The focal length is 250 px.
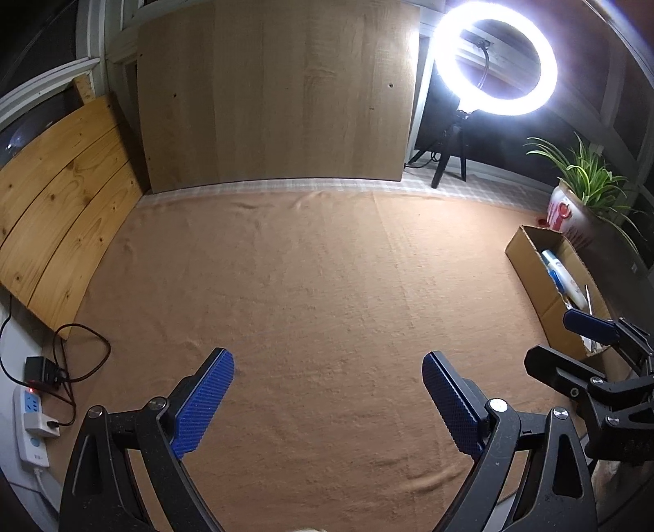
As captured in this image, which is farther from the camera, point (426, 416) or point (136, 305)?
point (136, 305)

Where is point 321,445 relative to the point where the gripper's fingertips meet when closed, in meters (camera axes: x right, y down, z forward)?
(-0.007, 0.122, 0.070)

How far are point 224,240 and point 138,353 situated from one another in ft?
0.682

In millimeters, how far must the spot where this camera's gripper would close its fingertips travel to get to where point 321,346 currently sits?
141

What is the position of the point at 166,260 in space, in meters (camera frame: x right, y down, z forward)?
(-0.248, -0.027, 0.327)

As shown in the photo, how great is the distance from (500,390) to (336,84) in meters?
0.548

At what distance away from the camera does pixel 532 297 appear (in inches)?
12.49

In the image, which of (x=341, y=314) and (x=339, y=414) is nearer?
(x=339, y=414)

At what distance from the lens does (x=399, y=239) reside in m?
0.384

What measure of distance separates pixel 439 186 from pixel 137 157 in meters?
0.719

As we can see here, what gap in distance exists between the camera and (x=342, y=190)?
463mm

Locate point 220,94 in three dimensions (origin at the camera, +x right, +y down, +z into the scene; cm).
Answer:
(-20.1, -34.3, 34.5)

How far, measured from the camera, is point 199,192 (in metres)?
0.442

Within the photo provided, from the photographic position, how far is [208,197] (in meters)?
0.430

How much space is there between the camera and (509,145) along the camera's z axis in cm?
56.8

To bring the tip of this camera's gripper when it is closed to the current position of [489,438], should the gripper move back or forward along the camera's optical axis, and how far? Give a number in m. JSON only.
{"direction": "back", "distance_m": 0.078}

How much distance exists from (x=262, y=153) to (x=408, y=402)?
1.572 ft

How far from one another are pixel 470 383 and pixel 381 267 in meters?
0.269

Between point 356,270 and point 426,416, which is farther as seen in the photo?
point 356,270

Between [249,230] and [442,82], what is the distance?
531 mm

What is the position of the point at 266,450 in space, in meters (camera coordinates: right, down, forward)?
(-0.059, 0.162, 0.193)

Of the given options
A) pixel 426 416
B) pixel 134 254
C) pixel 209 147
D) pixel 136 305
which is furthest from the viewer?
pixel 209 147

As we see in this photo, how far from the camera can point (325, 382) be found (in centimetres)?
24.2

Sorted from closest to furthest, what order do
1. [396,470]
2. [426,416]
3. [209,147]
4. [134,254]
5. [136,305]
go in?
[396,470]
[426,416]
[136,305]
[134,254]
[209,147]

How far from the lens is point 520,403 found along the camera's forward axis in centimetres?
21.9

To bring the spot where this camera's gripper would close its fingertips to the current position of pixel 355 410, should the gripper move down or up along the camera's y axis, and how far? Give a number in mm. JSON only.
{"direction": "down", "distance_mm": 96}

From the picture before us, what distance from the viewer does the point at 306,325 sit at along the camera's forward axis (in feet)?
0.926
